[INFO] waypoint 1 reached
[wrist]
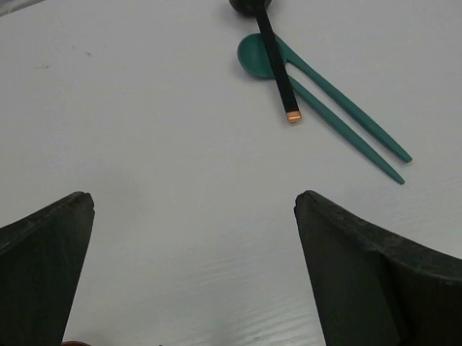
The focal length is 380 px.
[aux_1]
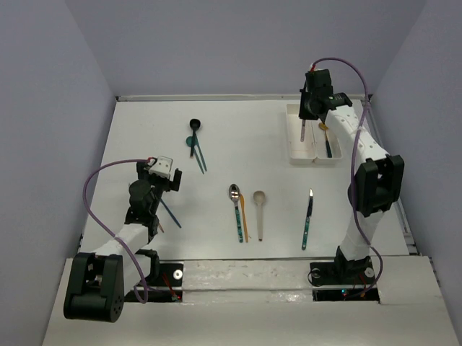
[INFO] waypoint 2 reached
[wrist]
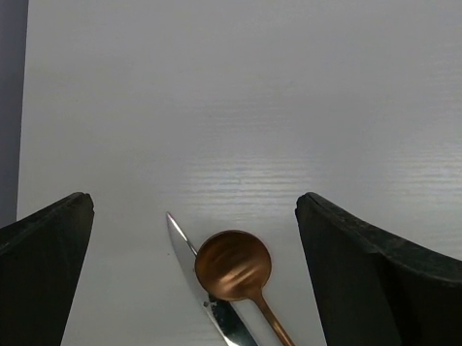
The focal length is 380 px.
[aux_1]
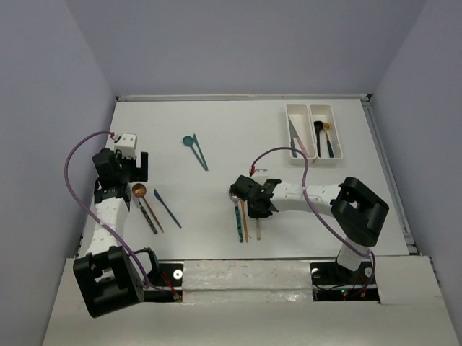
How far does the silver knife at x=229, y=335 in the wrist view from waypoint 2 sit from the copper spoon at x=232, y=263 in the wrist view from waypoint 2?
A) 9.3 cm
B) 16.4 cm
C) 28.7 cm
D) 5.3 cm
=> D
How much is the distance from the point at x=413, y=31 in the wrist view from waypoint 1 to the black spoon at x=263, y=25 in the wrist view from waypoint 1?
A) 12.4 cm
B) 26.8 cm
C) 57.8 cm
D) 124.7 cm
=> A
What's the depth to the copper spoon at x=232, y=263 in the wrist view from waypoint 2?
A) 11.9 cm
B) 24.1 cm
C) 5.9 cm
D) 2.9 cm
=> B
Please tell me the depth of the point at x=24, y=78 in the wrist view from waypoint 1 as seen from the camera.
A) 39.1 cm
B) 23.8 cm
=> A
